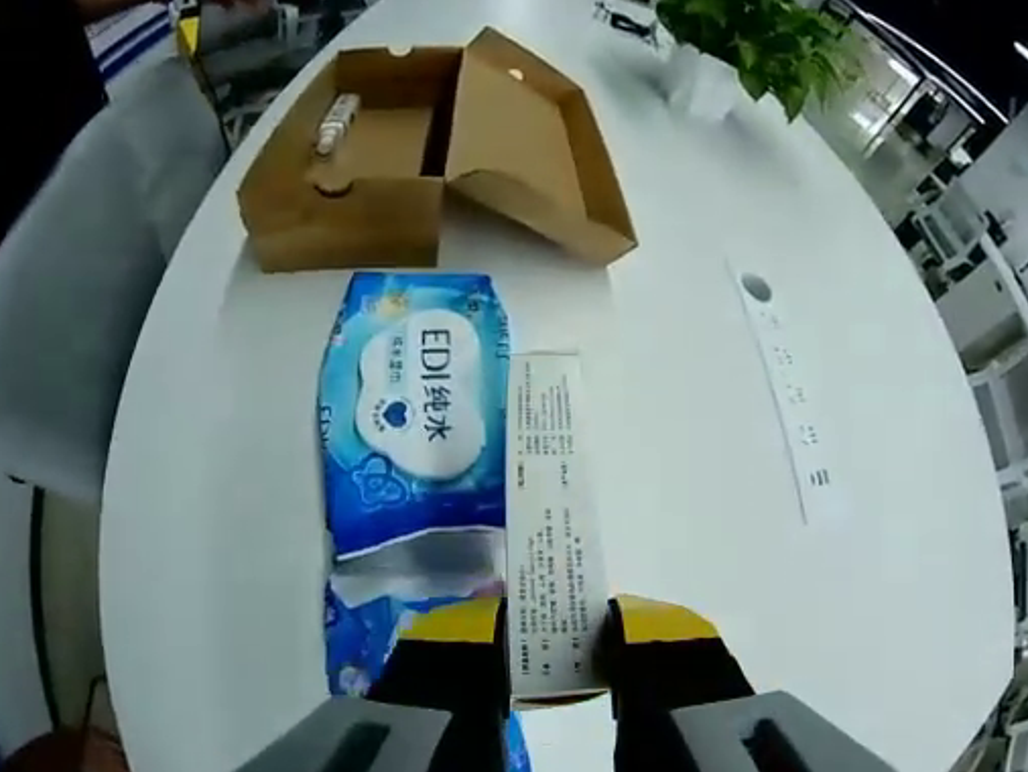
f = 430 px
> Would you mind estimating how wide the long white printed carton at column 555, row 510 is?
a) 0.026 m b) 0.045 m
a) 0.026 m
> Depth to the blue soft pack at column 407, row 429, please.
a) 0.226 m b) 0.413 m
a) 0.226 m
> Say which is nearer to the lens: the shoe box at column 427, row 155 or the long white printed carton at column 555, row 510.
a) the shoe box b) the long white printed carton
b) the long white printed carton
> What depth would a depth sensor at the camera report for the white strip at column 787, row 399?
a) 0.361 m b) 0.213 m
a) 0.361 m
